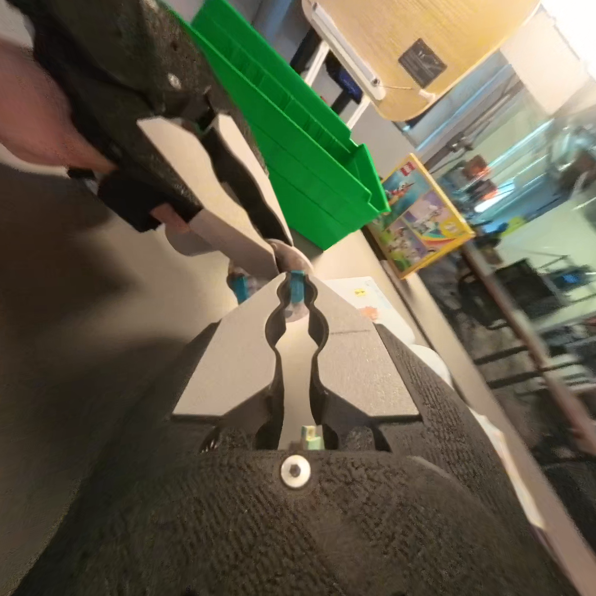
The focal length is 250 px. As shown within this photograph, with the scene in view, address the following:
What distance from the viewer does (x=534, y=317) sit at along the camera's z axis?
3895 millimetres

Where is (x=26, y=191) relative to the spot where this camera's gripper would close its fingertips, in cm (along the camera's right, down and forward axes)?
(-17.0, -5.3, 0.4)

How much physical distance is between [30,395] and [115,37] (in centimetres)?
15.8

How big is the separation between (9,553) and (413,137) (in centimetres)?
528.6

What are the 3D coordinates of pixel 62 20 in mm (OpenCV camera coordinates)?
(-82, -97, 87)

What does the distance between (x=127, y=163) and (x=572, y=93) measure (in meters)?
0.811

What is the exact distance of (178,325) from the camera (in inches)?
6.90

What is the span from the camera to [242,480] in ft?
0.160

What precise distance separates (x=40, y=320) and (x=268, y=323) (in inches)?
5.01

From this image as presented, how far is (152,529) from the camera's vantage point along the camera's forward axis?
0.043m

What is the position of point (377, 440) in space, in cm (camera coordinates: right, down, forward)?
(1.9, 3.5, 6.1)

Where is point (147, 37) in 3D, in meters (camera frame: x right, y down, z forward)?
(-0.068, -0.118, 0.113)

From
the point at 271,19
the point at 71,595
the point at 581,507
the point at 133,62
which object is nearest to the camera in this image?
the point at 71,595

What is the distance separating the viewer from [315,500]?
4.6cm

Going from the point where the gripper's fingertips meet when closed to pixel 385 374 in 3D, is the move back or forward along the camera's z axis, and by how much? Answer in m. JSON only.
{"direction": "back", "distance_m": 0.078}

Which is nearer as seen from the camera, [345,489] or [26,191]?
[345,489]

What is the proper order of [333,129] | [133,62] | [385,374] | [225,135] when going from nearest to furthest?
[385,374] < [133,62] < [225,135] < [333,129]

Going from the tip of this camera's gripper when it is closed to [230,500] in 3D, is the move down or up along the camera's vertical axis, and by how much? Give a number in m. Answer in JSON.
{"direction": "down", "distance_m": 0.051}

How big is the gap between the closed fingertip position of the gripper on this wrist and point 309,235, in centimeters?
20.1

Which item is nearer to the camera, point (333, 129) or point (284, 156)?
point (284, 156)

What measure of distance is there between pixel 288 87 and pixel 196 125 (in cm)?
30.6

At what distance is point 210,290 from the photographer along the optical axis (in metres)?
0.207

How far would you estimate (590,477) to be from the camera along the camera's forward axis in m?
1.329

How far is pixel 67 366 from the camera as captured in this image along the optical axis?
0.127 meters

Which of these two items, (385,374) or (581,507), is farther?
(581,507)

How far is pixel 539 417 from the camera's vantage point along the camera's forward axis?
11.814 ft

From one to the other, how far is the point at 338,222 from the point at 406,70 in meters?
0.305
